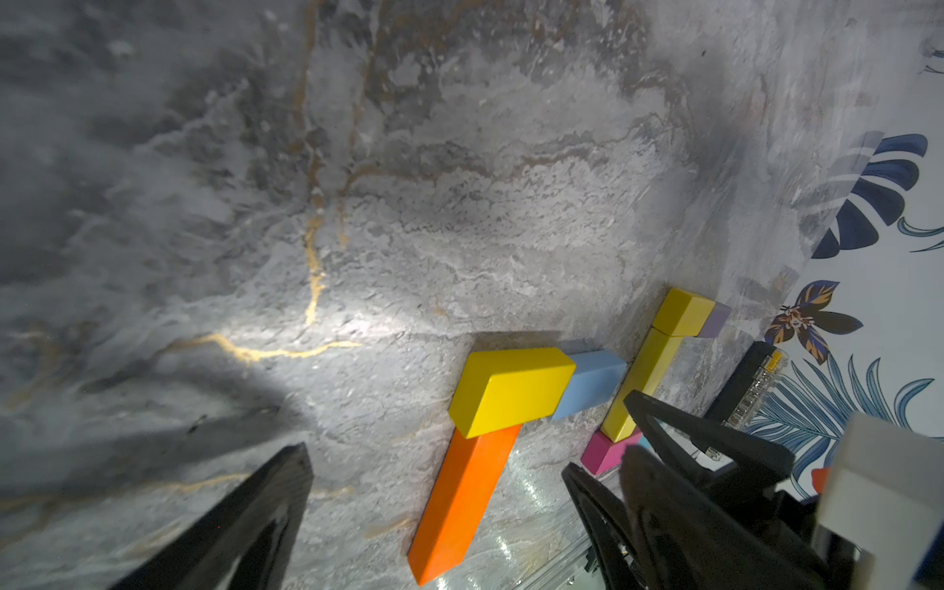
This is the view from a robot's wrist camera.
Along the approach vector, what's the offset from the TCP to the orange block seen at [463, 503] in inches? -> The approach depth from the fingertips to the orange block seen at [463, 503] is about 1.3 in.
how far is the pale purple block seen at [718, 322] away from the gripper tips
[inches] -> The gap from the gripper tips to the pale purple block seen at [718, 322] is around 11.7 in.
Forward distance along the tool axis, fingertips to the magenta block seen at [607, 451] in inches? -> In the gripper's forward direction, the gap from the tips to the magenta block seen at [607, 451] measures 4.3 in.
For the tool to point directly at the orange block seen at [463, 503], does it move up or down in the camera picture? -> In this camera frame, the fingers aim at the orange block seen at [463, 503] once they move down.
I need to line up with the magenta block seen at [607, 451]. How far sideways in inches? -> I need to move sideways to line up with the magenta block seen at [607, 451], and the move is 4.4 in right.
Moving forward 4 in along where it's aimed, does the hand stay short of the light blue block seen at [592, 381]? -> no
I need to know whether the long yellow block seen at [643, 382] is less than 10 in from the hand's fingertips. -> yes
left or right of the gripper, the light blue block seen at [592, 381]? -> Relative to the gripper, the light blue block seen at [592, 381] is on the right.
